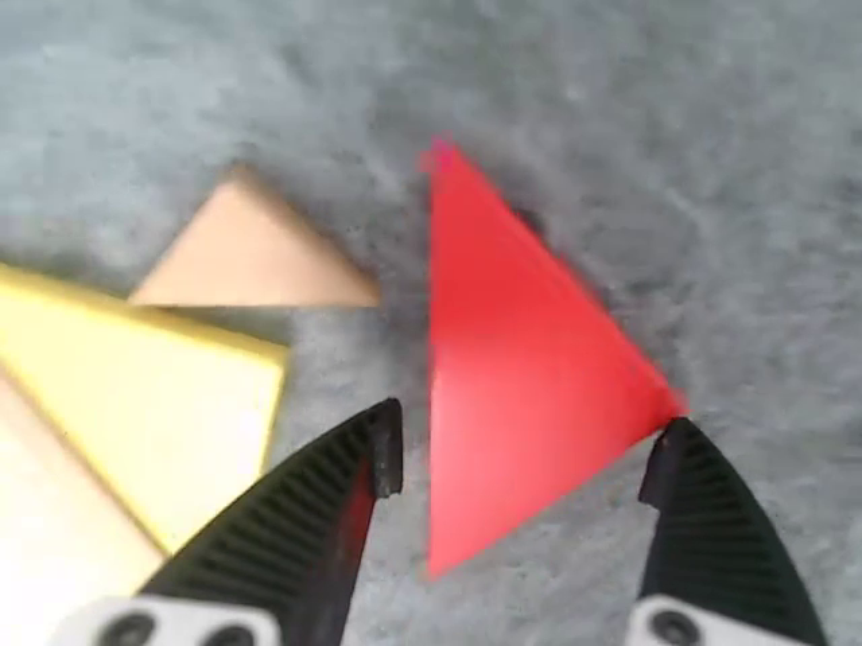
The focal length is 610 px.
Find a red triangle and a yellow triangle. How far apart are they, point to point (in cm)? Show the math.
Red triangle: pixel (543, 390), depth ≈ 11.8 cm
Yellow triangle: pixel (163, 397), depth ≈ 13.1 cm
Difference across the image ≈ 7.9 cm
Depth difference = 13.1 - 11.8 = 1.3 cm
Distance = sqrt(difference across the image^2 + depth difference^2) = sqrt(7.9^2 + 1.3^2) = 8.0 cm
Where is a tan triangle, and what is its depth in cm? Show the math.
Location: (247, 252)
Edges: (255, 175), (255, 304)
Size in the image = 304 - 175 = 129 px
True size ≈ 2.5 cm
Depth = focal length * true size / size in the image = 610 * 2.5 / 129 = 11.8 cm
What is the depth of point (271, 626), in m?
0.07
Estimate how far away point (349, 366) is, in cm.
13.2
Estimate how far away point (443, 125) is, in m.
0.11
